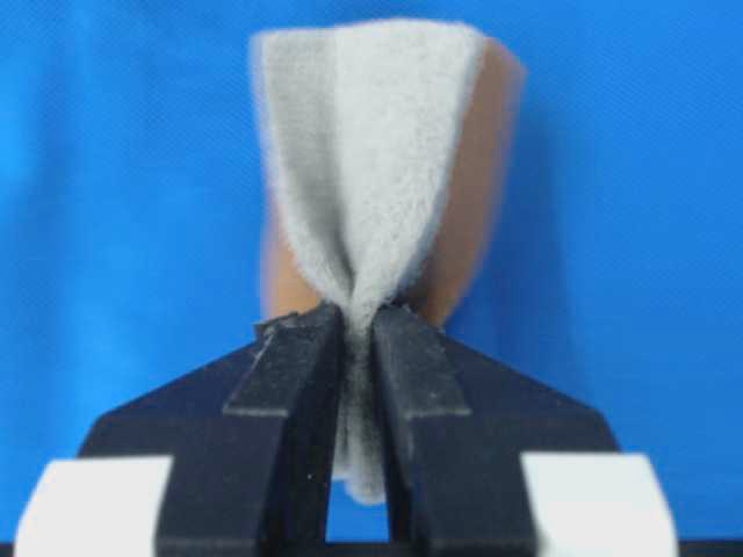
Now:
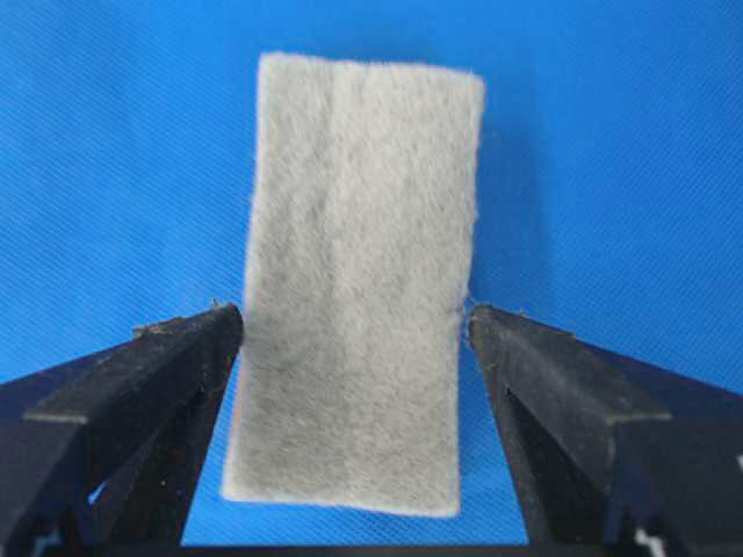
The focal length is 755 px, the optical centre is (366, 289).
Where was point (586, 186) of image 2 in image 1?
out of view
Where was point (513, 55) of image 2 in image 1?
out of view
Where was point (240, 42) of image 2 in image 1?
out of view
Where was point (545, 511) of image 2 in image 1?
on the gripper
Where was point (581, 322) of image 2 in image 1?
out of view
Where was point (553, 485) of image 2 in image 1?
on the gripper
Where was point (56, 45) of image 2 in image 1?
out of view
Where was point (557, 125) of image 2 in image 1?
out of view
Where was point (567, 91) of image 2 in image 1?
out of view
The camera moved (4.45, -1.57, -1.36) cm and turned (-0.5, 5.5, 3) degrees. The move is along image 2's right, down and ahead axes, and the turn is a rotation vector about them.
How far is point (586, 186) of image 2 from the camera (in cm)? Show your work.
Match in image 1: out of view, so can't triangulate
Depth by eye ≈ 21.7 cm
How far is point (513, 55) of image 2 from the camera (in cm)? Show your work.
Match in image 1: out of view, so can't triangulate
Depth by eye ≈ 22.2 cm
